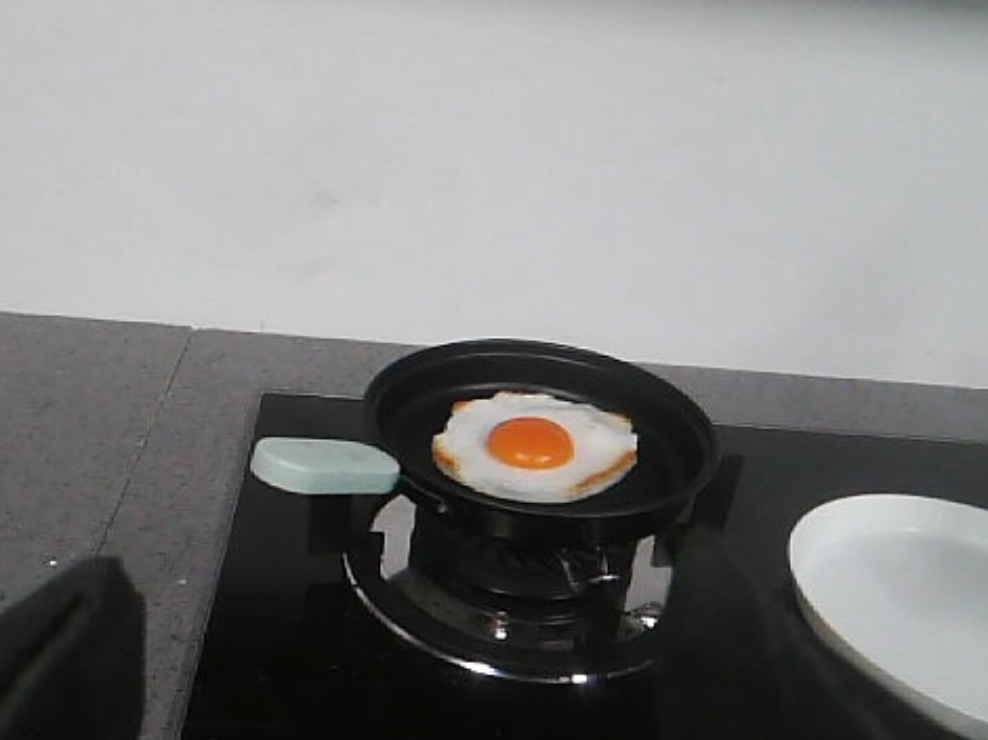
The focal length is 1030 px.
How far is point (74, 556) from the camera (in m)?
0.504
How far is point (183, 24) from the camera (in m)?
0.652
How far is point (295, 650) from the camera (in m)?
0.453
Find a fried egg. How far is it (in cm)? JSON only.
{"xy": [526, 448], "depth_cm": 47.7}
